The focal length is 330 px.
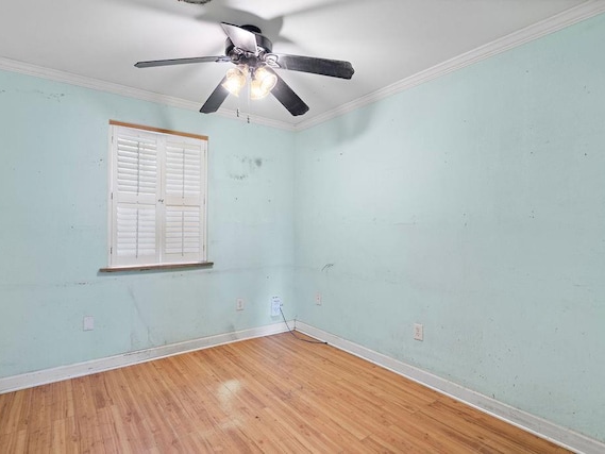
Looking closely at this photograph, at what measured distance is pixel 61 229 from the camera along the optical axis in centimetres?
250

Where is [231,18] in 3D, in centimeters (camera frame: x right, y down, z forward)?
(-41, -119, 185)

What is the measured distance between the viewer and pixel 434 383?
2486 mm

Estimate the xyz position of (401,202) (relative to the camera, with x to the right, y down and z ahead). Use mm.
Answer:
(816, -203, 2744)

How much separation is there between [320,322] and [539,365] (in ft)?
6.49

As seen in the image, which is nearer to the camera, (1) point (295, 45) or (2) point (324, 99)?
(1) point (295, 45)

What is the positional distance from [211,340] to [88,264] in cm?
133

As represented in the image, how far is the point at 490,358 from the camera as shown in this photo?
7.18 feet

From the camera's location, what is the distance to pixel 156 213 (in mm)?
2935

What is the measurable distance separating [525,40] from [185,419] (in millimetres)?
3136

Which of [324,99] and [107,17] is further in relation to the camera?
[324,99]

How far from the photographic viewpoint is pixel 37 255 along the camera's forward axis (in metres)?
2.42

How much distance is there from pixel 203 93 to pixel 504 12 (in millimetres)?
2259

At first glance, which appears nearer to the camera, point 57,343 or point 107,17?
point 107,17

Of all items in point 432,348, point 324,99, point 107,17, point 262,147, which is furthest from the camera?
point 262,147

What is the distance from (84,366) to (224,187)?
1970 millimetres

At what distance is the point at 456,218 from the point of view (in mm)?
2380

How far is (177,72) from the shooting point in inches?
98.2

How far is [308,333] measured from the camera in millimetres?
3647

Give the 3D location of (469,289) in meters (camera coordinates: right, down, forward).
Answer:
(1.15, 0.43, 2.30)

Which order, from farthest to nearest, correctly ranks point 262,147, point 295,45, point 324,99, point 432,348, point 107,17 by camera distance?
point 262,147 > point 324,99 > point 432,348 > point 295,45 > point 107,17

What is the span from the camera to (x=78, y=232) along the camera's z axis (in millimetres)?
2565

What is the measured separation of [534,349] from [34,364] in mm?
3446
